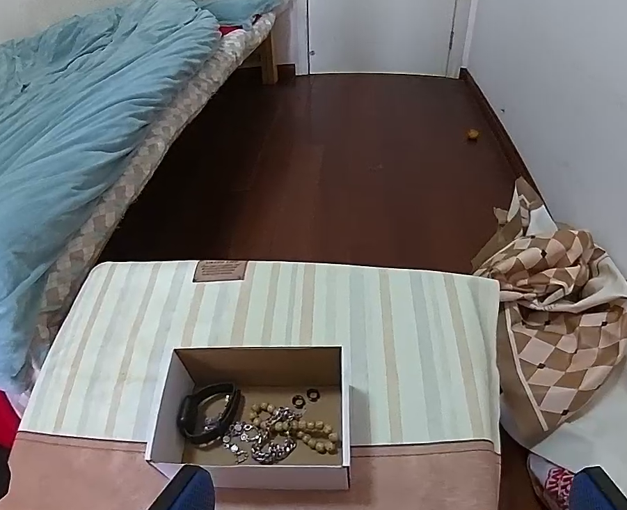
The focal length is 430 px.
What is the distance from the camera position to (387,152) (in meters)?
1.647

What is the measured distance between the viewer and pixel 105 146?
0.751 metres

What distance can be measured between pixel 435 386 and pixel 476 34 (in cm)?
218.7

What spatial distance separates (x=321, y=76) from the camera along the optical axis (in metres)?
2.352

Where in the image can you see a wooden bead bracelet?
(311, 424)

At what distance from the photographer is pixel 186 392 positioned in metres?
0.423

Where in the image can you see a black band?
(210,407)

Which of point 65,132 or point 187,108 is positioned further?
point 187,108

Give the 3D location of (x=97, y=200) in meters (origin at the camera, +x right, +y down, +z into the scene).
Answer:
(-0.409, -0.120, 0.739)

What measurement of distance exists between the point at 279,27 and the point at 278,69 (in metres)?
0.267

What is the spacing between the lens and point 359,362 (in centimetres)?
46.0

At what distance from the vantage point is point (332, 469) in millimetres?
313

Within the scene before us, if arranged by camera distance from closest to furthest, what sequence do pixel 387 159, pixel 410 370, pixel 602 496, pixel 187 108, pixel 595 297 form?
pixel 602 496, pixel 410 370, pixel 595 297, pixel 187 108, pixel 387 159

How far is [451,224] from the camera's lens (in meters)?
1.315

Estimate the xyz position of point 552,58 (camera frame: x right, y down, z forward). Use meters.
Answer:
(0.718, -0.683, 1.136)

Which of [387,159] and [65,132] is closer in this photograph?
[65,132]

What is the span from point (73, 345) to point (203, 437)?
26.2cm

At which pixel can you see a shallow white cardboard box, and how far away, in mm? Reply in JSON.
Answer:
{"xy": [255, 476], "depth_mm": 333}

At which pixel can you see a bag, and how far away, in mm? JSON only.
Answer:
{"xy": [568, 320], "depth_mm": 739}

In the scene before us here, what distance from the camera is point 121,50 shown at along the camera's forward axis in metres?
1.193
